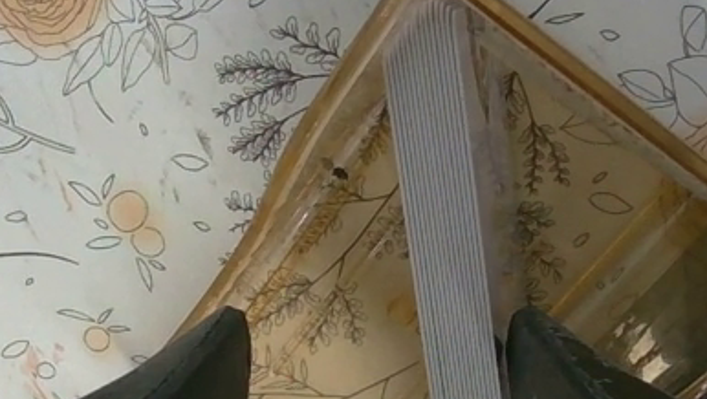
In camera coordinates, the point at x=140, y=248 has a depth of 9 in.
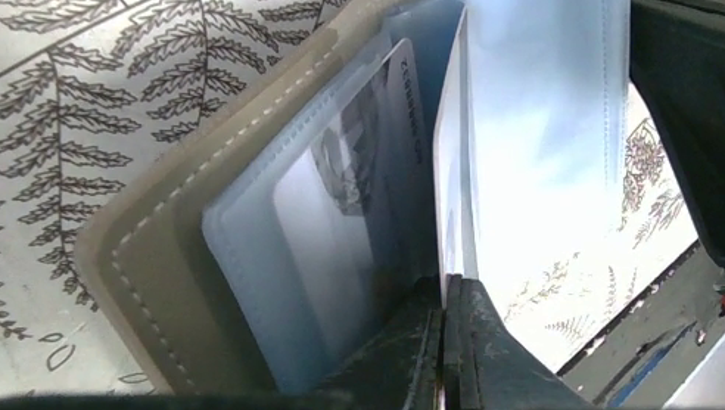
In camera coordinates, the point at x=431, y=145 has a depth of 6 in.
